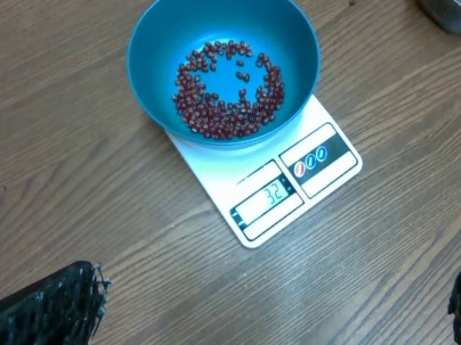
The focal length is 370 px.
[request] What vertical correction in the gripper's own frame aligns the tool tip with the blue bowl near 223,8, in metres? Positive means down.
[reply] -0.039
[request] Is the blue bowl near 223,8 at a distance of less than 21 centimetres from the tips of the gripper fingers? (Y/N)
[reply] N.
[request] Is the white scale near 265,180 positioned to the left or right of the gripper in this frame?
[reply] left
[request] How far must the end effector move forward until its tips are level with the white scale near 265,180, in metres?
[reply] 0.253
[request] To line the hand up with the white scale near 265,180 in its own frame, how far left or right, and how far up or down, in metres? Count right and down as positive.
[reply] [-0.016, 0.118]
